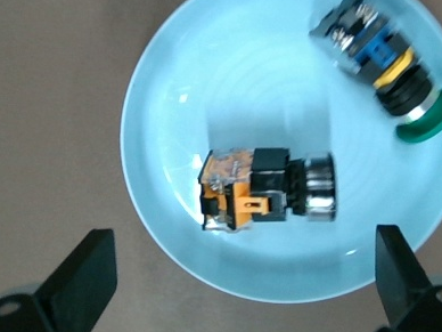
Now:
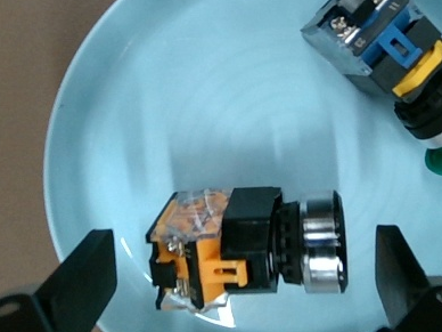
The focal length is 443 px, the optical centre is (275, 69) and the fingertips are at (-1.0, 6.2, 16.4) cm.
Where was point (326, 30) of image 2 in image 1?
[330, 38]
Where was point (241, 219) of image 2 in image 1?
[263, 170]
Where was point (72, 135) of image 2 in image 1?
[138, 108]
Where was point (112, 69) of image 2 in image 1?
[168, 59]
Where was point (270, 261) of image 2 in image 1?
[284, 199]
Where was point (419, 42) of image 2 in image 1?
[395, 50]
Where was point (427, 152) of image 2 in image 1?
[397, 126]
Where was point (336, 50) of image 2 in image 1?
[336, 52]
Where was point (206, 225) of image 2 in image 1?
[239, 173]
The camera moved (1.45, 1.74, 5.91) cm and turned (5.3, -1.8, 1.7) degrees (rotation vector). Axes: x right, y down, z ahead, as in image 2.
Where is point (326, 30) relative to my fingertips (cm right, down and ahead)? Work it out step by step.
Same point in image 1: (330, 38)
Lens distortion: small
Without the rotation = (330, 38) rotated by (-5.3, 1.8, -1.7) degrees = (344, 77)
Parallax in y = 77 - 30 = 47 px
Pixels from centre = 77 - 69 = 8 px
Depth = (focal length · move down - pixels from centre · move ahead) / parallax = (443 · 1.74 - 8 · 5.91) / 47 = (770.82 - 47.28) / 47 = 723.54 / 47 = 15.4 cm
Right of the camera = (x - centre x) · depth / focal length = (326 - 275) · 15.4 / 443 = 1.8 cm
Down from the camera = (y - centre y) · depth / focal length = (30 - 69) · 15.4 / 443 = -1.4 cm
Offset = (right, down, depth) - fingertips = (1.8, -1.4, 15.4) - (-1.0, 6.2, 16.4) = (2.8, -7.6, -1.0) cm
If I closed now, would that point be between the fingertips? no
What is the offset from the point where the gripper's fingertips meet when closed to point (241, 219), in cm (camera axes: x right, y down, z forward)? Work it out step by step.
Same point in image 1: (263, 170)
Lens distortion: small
Without the rotation = (263, 170) rotated by (-5.3, 1.8, -1.7) degrees = (280, 214)
Parallax in x = 280 - 241 = 39 px
Pixels from centre = 280 - 275 = 5 px
Depth = (focal length · move right - pixels from centre · move ahead) / parallax = (443 · 1.45 - 5 · 5.91) / 39 = (642.35 - 29.55) / 39 = 612.8 / 39 = 15.7 cm
Right of the camera = (x - centre x) · depth / focal length = (241 - 275) · 15.7 / 443 = -1.2 cm
Down from the camera = (y - centre y) · depth / focal length = (219 - 69) · 15.7 / 443 = 5.3 cm
Offset = (right, down, depth) - fingertips = (-1.2, 5.3, 15.7) - (-1.0, 6.2, 16.4) = (-0.2, -0.9, -0.7) cm
If I closed now, would that point be between the fingertips? yes
